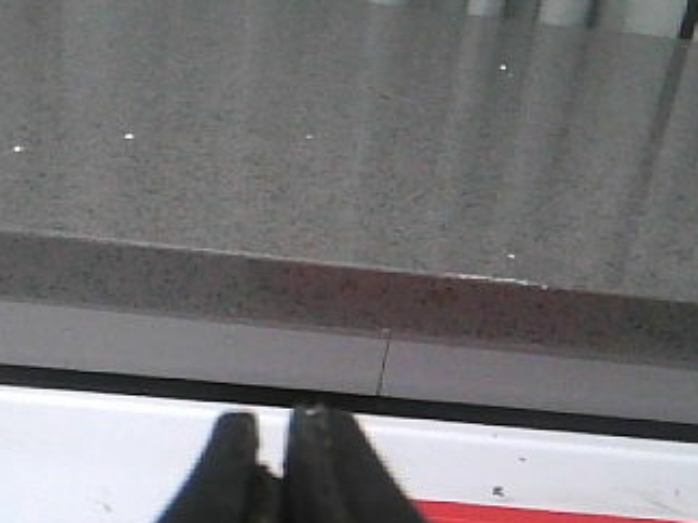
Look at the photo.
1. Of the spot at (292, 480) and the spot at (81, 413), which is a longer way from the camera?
Seen from the camera, of the spot at (292, 480) and the spot at (81, 413) the further one is the spot at (81, 413).
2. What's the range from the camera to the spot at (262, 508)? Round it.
From the viewpoint of this photo, the spot at (262, 508) is 0.11 m away.
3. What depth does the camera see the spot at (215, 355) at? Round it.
The distance from the camera to the spot at (215, 355) is 0.59 m.
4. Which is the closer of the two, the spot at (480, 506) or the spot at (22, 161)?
Of the spot at (480, 506) and the spot at (22, 161), the one in front from the camera's view is the spot at (480, 506).
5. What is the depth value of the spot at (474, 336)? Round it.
By my estimate, the spot at (474, 336) is 0.59 m from the camera.
